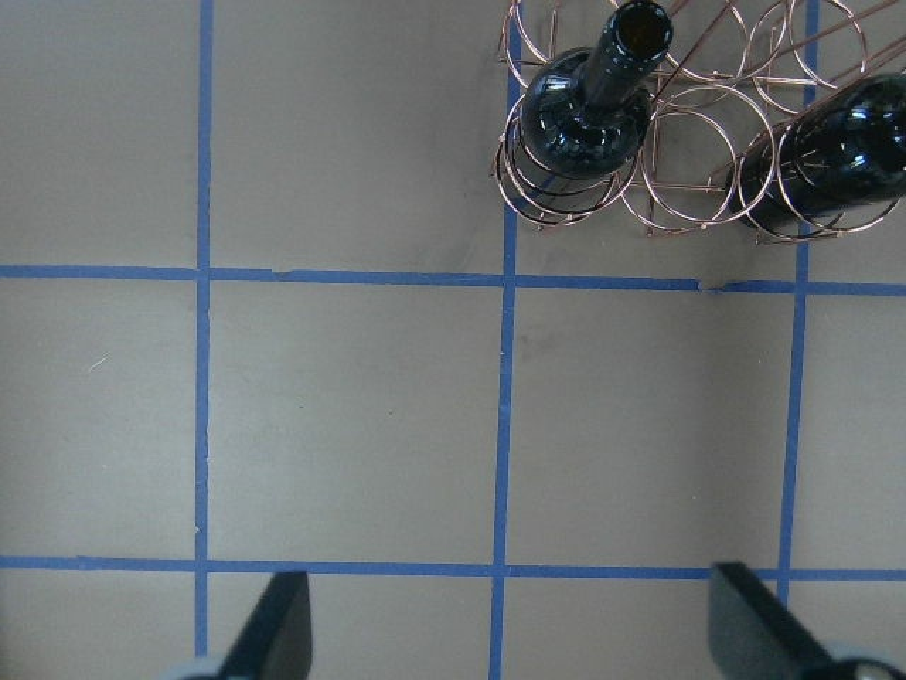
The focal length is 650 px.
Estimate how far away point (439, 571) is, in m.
0.55
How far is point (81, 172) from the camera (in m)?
0.52
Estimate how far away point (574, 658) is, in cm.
55.2
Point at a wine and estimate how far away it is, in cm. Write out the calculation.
Location: (586, 105)
Edges: (529, 84), (646, 127)
Size in the image = √((646 − 529)² + (127 − 84)²) = 125 px
Physical size ≈ 6.9 cm
Distance from the camera = focal length × physical size ÷ size in the image = 650 × 6.9 ÷ 125 = 35.9 cm
